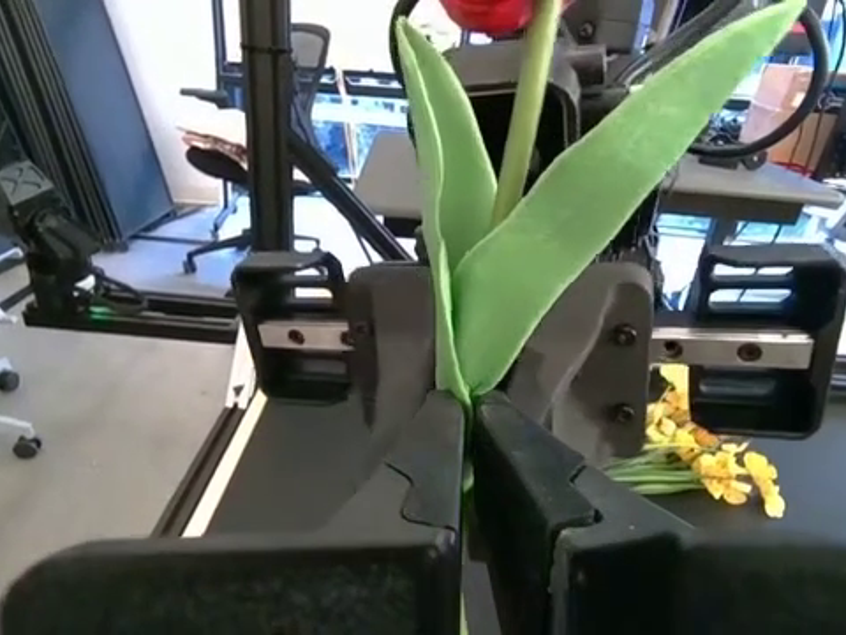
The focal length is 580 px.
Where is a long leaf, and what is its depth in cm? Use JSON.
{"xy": [520, 267], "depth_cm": 11.0}
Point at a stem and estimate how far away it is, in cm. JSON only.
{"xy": [524, 122], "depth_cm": 11.9}
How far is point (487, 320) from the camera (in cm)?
11.2
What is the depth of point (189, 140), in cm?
241.8
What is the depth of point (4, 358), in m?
1.84
